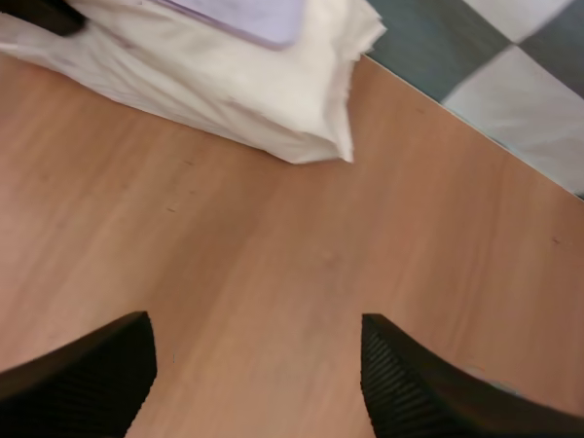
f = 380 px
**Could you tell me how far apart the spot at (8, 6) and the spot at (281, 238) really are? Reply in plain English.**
Best guess: 19.5 centimeters.

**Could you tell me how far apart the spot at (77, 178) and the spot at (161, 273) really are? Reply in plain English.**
Best guess: 7.7 centimeters.

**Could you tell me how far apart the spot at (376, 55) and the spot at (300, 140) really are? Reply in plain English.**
Best guess: 13.1 centimeters.

